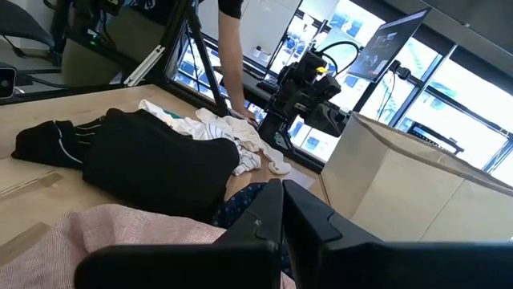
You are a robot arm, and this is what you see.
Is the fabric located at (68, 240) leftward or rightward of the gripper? Left, as far as I can tell.
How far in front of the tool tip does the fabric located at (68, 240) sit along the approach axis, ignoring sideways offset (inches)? The fabric located at (68, 240) is 3.5 inches ahead.
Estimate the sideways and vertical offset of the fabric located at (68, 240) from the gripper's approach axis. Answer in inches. Shift 7.2 inches left and 4.1 inches down.
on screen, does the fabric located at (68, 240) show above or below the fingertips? In the frame, the fabric located at (68, 240) is below the fingertips.
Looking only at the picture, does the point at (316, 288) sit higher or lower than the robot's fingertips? The point at (316, 288) is lower in the picture.
